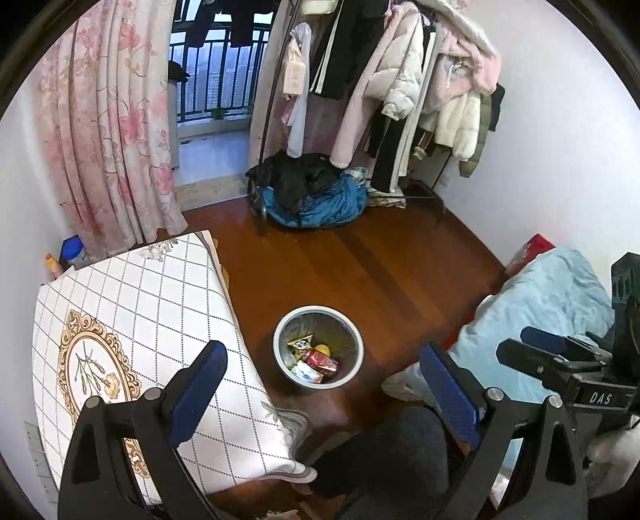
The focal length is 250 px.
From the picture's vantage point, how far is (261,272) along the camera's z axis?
1082 mm

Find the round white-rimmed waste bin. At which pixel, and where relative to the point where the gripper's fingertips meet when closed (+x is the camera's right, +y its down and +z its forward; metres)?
(319,346), offset (-0.008, 0.218, 0.671)

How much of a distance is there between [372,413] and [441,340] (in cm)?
51.1

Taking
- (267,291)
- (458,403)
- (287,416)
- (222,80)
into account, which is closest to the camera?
(458,403)

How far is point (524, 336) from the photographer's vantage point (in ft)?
0.615

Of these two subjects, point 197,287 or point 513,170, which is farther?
point 513,170

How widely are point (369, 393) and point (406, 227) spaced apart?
1121 mm

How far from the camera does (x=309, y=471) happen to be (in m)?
0.351

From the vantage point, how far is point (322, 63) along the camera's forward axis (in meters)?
0.744

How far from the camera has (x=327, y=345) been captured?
804mm

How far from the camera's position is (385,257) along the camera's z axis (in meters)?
1.336

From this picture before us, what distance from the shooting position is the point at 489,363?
399 millimetres

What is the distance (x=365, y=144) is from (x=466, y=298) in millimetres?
1175

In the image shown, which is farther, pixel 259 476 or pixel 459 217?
pixel 459 217

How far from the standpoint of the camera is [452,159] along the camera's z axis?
1.551 meters

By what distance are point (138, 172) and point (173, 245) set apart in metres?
0.612

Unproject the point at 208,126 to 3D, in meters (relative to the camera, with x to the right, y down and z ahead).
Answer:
(-1.171, -1.494, 2.010)

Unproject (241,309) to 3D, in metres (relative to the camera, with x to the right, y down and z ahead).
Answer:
(-0.324, 0.155, 0.945)
